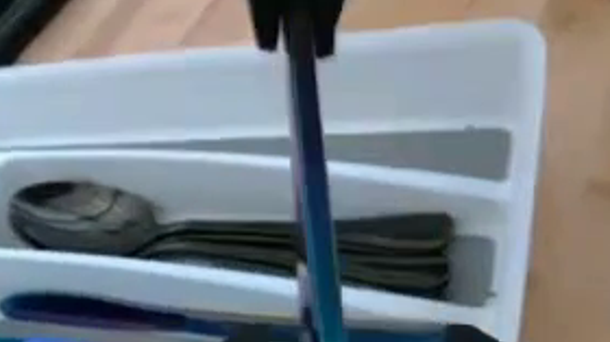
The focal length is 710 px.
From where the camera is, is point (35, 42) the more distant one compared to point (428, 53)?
yes
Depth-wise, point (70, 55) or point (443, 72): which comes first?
point (443, 72)
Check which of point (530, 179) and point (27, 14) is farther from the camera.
point (27, 14)
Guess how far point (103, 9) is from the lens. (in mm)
541 millimetres
